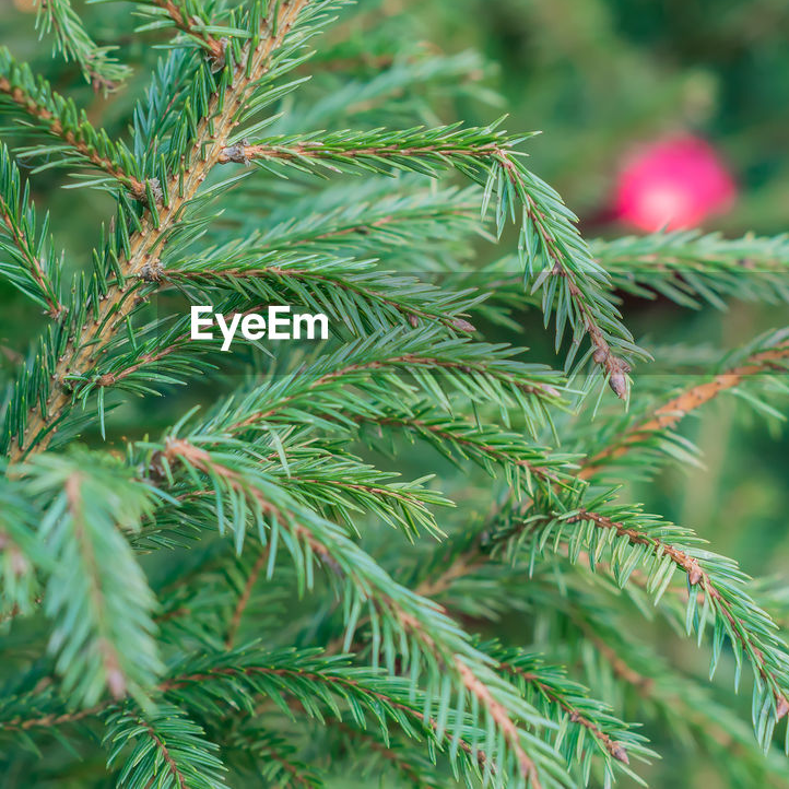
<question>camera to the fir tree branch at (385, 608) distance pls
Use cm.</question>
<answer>29.6 cm</answer>
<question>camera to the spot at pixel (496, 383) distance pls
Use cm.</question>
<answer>33.5 cm</answer>
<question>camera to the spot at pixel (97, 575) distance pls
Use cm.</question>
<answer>24.6 cm</answer>
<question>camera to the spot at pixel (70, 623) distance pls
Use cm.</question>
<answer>24.2 cm</answer>
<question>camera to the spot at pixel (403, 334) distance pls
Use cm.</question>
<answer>33.7 cm</answer>
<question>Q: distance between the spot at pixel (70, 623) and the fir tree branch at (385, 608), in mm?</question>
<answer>92 mm</answer>
